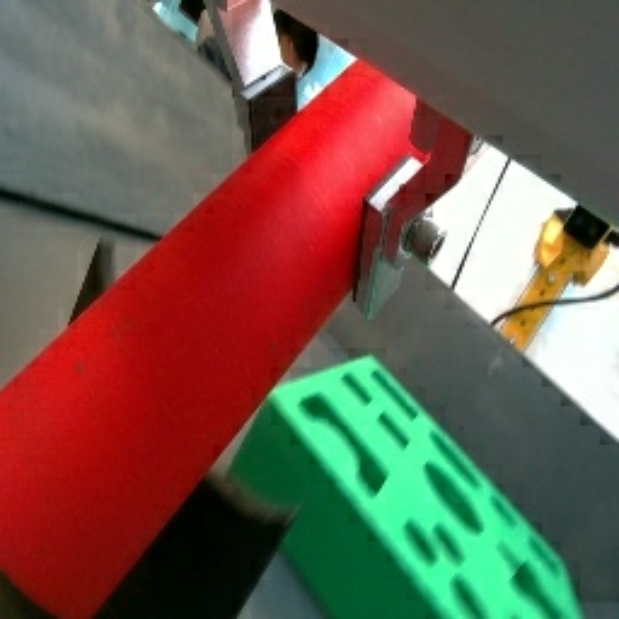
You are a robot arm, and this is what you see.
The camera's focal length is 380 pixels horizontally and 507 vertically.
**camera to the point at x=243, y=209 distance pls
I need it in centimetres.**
Roughly 10.7 centimetres.

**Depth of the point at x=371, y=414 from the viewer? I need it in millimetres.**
Roughly 301 millimetres.

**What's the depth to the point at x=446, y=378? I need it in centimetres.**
Roughly 50.5 centimetres.

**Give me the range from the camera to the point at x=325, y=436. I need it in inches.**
Roughly 9.0 inches.

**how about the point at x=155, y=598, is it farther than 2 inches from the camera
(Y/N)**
Y.

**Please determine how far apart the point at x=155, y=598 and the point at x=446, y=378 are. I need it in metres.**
Roughly 0.443 metres.

